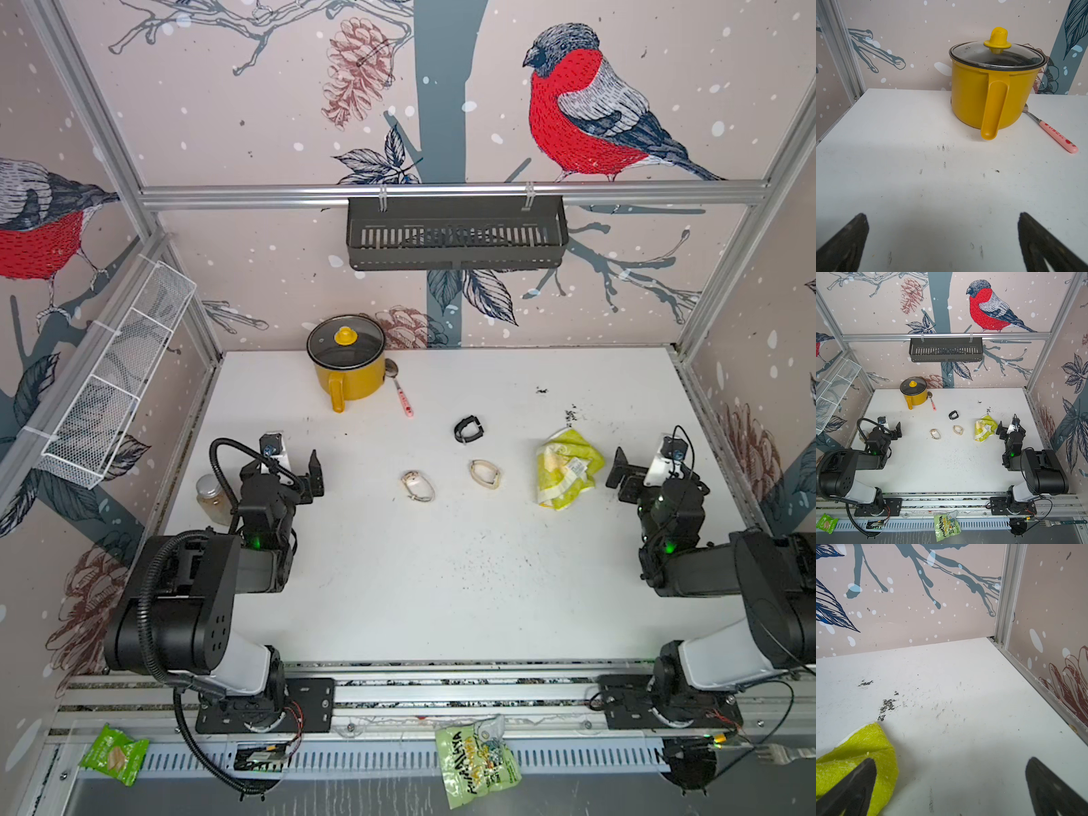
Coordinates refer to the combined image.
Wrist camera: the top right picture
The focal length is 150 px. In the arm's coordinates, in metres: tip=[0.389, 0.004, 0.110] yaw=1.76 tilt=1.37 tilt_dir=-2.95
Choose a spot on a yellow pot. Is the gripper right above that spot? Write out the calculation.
Yellow pot: pixel (990, 94)
Going straight down, the gripper lands at: (940, 267)
Gap right in the picture ≈ 0.071 m
Gap up in the picture ≈ 0.162 m
Picture right, in the arm's axes = (cos(yaw), sin(yaw)) = (cos(1.76), sin(1.76)) = (-0.188, 0.982)
Picture up, in the arm's axes = (-sin(yaw), cos(yaw)) = (-0.982, -0.188)
Move = gap right · picture right + gap up · picture up = 0.071 · (-0.188, 0.982) + 0.162 · (-0.982, -0.188) = (-0.172, 0.039) m
Goal = tip + move = (0.389, 0.004) + (-0.172, 0.039) = (0.217, 0.043) m
Length of the move = √((-0.172)² + 0.039²) = 0.176 m
Lined up (within 0.02 m)? 0.176 ≥ 0.02, so no
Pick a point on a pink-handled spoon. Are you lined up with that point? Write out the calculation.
Pink-handled spoon: pixel (1055, 134)
Going straight down, the gripper lands at: (940, 267)
Gap right in the picture ≈ 0.218 m
Gap up in the picture ≈ 0.184 m
Picture right, in the arm's axes = (cos(yaw), sin(yaw)) = (cos(1.76), sin(1.76)) = (-0.188, 0.982)
Picture up, in the arm's axes = (-sin(yaw), cos(yaw)) = (-0.982, -0.188)
Move = gap right · picture right + gap up · picture up = 0.218 · (-0.188, 0.982) + 0.184 · (-0.982, -0.188) = (-0.222, 0.179) m
Goal = tip + move = (0.389, 0.004) + (-0.222, 0.179) = (0.167, 0.183) m
Length of the move = √((-0.222)² + 0.179²) = 0.285 m
Lined up (within 0.02 m)? 0.285 ≥ 0.02, so no
